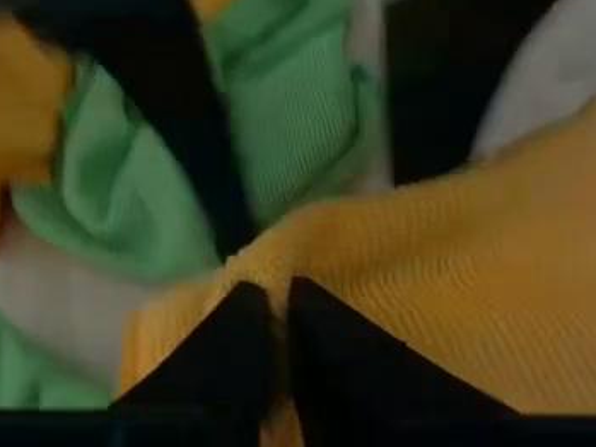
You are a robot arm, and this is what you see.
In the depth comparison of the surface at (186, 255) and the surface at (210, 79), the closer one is the surface at (210, 79).
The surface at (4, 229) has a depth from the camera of 25 centimetres.
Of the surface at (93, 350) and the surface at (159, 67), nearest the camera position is the surface at (159, 67).
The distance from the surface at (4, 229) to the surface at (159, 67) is 19 centimetres.
